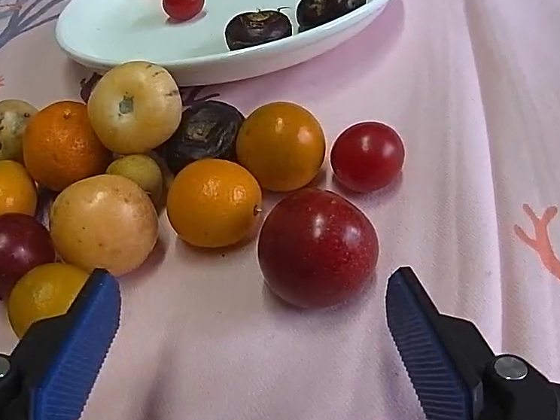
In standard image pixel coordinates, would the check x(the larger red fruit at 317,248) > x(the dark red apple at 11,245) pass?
yes
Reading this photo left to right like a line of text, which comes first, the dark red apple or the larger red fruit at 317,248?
the dark red apple
